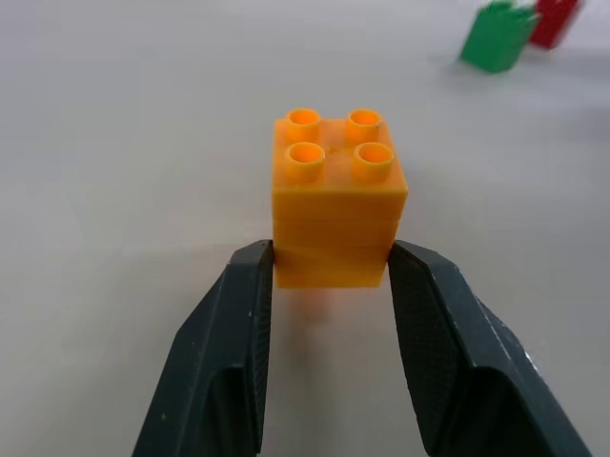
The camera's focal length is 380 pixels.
Q: How far is pixel 244,301 located from pixel 360,276?
a: 2 in b: 3 in c: 1 in
A: a
Q: What's the distance from my viewpoint to pixel 360,276?
a: 3 in b: 7 in c: 11 in d: 4 in
A: d
Q: Is pixel 457,332 nearer the camera than pixel 323,149, or is it the reverse?
a: pixel 457,332 b: pixel 323,149
A: a
Q: Depth estimate for pixel 370,237, please. Report lengths in inches. Roughly is fine.
A: 4 in.
Q: Guess how far pixel 436,276 is from the lens.
a: 9 in b: 3 in c: 6 in d: 4 in
A: b
